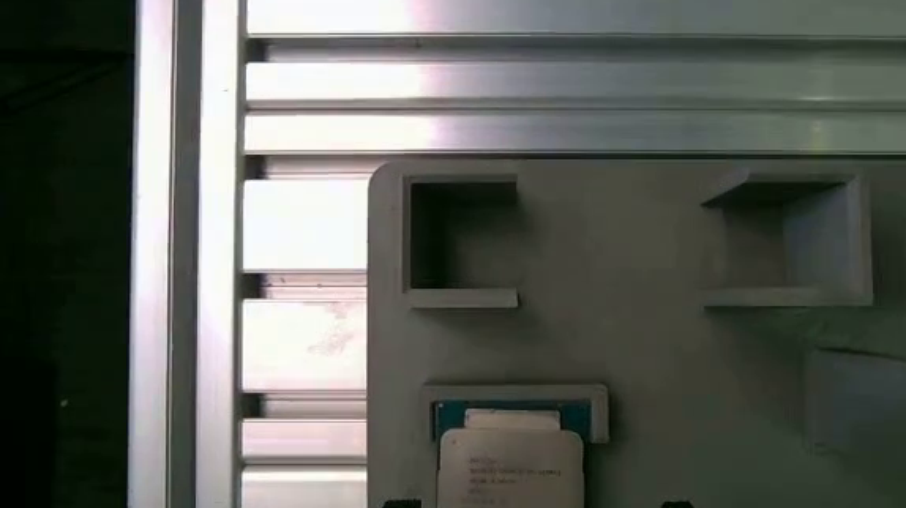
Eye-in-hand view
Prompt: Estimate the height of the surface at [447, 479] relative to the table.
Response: 23 mm

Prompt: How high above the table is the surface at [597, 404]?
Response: 19 mm

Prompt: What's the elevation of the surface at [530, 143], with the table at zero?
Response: 0 mm

